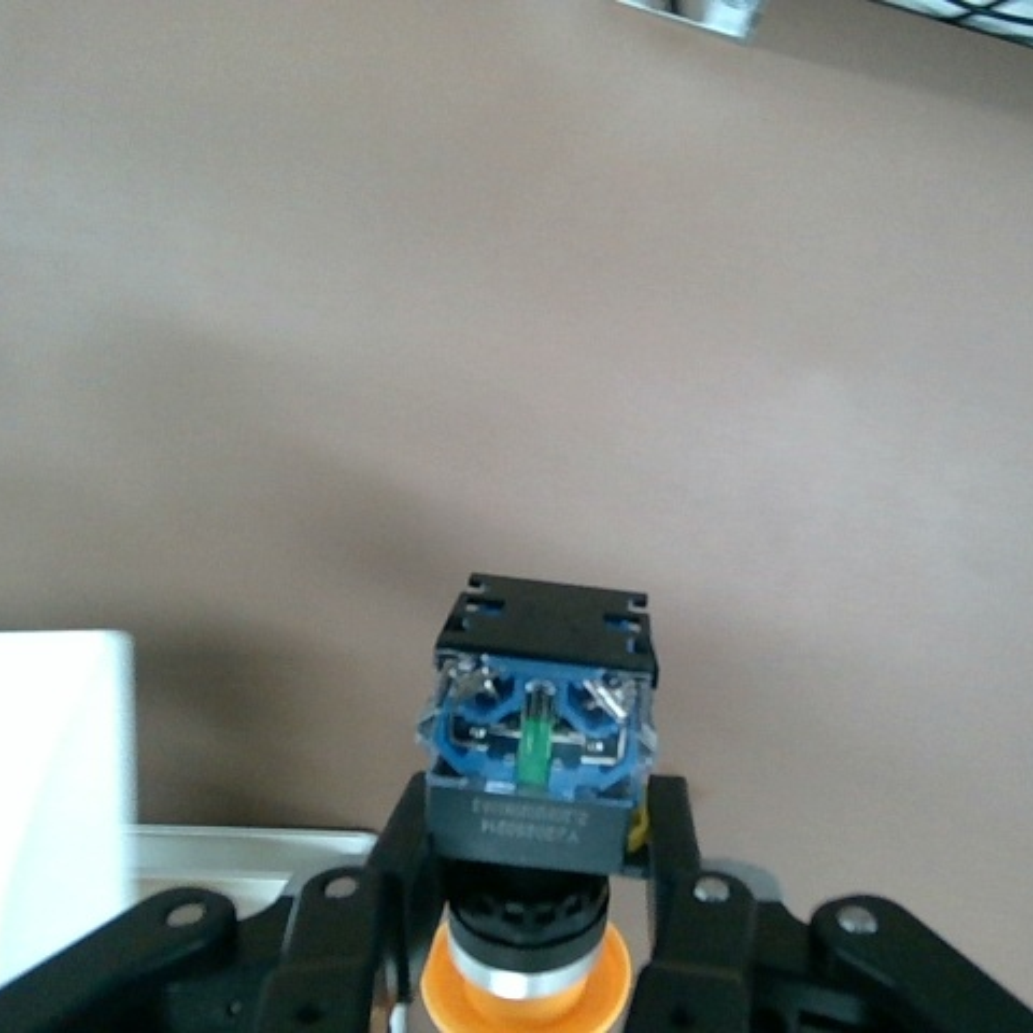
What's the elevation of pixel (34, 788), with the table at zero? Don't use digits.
Twenty-two centimetres.
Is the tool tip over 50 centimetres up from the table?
No.
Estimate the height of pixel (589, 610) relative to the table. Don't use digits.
Thirty-three centimetres.
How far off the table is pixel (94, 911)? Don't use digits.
Twenty centimetres.
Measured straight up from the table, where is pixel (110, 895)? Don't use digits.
Nineteen centimetres.
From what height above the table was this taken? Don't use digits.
Forty-eight centimetres.
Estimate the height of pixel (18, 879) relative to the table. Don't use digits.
Twenty-two centimetres.
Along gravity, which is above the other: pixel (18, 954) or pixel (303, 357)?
Pixel (18, 954).
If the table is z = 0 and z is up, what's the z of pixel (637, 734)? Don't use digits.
Thirty-five centimetres.
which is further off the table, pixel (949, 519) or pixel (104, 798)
Pixel (104, 798).
